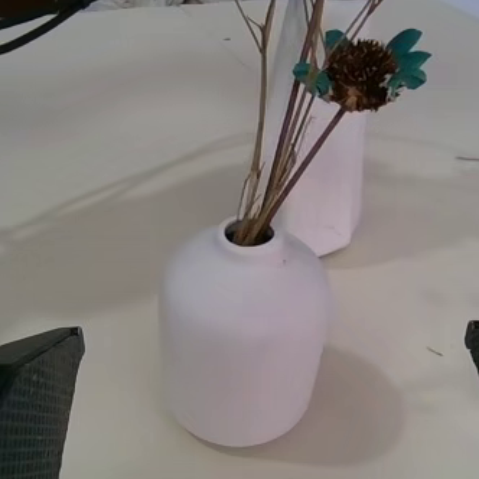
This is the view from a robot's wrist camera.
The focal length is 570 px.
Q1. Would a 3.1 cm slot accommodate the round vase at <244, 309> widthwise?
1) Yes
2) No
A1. 2

